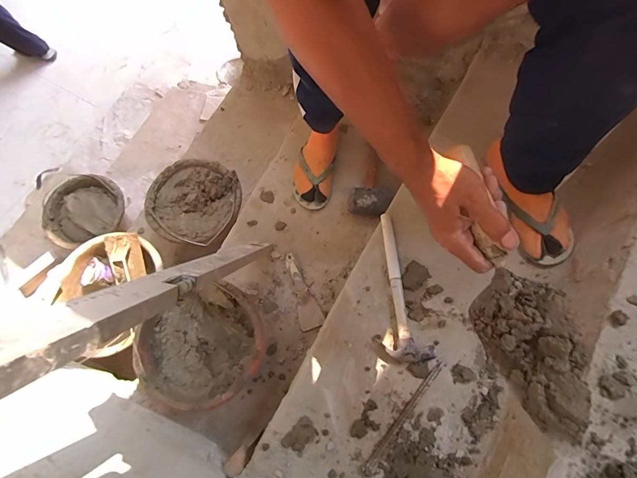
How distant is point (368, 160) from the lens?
3.129 ft

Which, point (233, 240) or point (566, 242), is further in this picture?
point (233, 240)

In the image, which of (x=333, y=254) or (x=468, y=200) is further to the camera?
(x=333, y=254)

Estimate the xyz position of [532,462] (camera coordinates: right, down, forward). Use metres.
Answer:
(0.275, 0.288, 0.457)

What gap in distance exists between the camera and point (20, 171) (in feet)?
5.702

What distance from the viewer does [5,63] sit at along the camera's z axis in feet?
6.745

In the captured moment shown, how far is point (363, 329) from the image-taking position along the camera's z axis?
2.129 feet

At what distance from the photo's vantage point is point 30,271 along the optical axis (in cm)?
115.2

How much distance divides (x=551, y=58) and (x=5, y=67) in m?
2.734

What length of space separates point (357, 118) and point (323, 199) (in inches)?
22.03

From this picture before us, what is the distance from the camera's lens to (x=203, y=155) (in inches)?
45.95

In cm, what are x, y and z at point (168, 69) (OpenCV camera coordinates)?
(-80.5, -91.0, 190.8)

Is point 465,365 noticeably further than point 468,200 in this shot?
Yes

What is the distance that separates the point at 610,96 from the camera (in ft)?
1.413

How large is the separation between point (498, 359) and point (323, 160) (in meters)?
0.655

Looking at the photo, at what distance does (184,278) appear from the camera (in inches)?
16.70

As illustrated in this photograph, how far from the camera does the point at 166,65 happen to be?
6.262 ft

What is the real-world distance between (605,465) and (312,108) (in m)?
0.810

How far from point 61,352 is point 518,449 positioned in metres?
0.561

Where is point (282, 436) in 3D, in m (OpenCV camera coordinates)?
(-0.059, 0.321, 0.577)

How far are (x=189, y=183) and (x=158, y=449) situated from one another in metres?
0.678

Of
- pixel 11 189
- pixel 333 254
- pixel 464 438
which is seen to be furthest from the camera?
pixel 11 189

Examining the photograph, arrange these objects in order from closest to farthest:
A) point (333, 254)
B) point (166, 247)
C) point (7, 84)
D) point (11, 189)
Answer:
point (333, 254)
point (166, 247)
point (11, 189)
point (7, 84)
